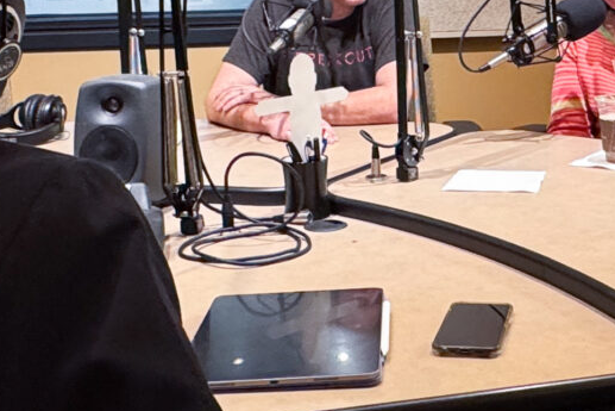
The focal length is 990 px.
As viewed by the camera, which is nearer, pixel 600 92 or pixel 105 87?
pixel 105 87

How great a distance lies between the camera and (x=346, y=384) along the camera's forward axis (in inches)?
39.6

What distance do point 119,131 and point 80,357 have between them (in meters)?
1.05

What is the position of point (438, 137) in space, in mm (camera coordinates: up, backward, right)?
(159, -2333, 308)

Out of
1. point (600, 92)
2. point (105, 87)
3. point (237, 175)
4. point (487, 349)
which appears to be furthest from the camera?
point (600, 92)

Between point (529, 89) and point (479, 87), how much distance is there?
0.64 feet

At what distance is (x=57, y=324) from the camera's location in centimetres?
62

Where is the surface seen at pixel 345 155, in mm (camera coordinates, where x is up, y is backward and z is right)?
(110, -2191, 84)

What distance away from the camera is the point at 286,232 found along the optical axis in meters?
1.61

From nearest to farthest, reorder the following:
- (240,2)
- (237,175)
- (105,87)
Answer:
1. (105,87)
2. (237,175)
3. (240,2)

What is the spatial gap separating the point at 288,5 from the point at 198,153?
130cm

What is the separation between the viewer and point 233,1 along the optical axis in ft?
12.0

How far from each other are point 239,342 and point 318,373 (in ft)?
0.43

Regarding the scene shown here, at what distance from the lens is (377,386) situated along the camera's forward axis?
1007mm

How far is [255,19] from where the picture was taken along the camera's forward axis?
112 inches

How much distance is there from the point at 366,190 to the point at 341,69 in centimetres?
100

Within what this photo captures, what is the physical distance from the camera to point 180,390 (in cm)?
63

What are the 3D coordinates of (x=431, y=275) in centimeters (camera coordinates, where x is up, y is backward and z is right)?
(-10, -134, 17)

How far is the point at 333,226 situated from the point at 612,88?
1.02m

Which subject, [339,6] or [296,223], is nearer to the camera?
[296,223]

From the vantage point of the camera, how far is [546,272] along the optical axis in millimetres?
1309

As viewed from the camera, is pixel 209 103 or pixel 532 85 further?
pixel 532 85

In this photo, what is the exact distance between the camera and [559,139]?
221 cm
